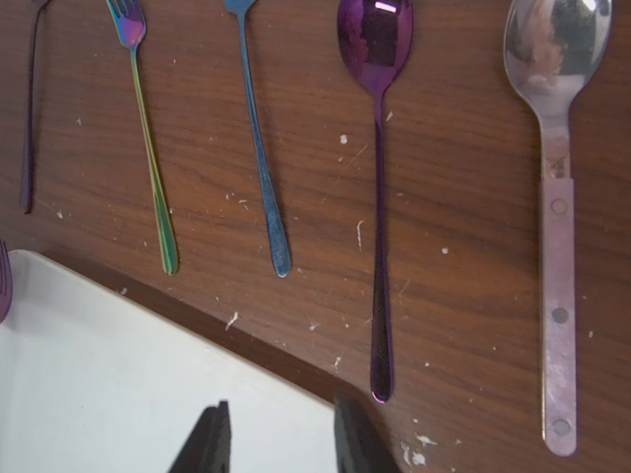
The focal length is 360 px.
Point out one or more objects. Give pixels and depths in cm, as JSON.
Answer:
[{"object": "large purple spoon", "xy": [375, 24], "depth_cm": 18.5}, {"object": "silver spoon", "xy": [555, 18], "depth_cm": 16.7}, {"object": "rainbow fork", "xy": [128, 18], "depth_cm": 23.7}]

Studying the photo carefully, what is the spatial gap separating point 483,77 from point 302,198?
0.108 m

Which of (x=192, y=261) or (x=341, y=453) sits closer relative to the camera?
(x=341, y=453)

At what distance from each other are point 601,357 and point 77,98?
34.9 cm

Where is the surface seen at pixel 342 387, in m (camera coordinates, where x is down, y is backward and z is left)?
(0.076, -0.206, -0.013)

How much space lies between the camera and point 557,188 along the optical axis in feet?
0.588

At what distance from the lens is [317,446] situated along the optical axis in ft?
0.667

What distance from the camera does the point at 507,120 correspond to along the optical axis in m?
0.193

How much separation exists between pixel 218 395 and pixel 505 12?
249mm

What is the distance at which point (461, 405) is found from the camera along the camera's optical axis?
195mm

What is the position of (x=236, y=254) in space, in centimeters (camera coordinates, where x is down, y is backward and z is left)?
(1.0, -22.2, 5.0)

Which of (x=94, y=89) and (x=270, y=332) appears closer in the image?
(x=270, y=332)

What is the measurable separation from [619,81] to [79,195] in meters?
0.323

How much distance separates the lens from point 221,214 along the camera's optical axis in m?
0.224

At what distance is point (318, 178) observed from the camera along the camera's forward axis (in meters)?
0.212

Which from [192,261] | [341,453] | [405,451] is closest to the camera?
[341,453]

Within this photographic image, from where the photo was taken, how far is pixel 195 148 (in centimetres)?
23.0

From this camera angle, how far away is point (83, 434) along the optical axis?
0.241 metres
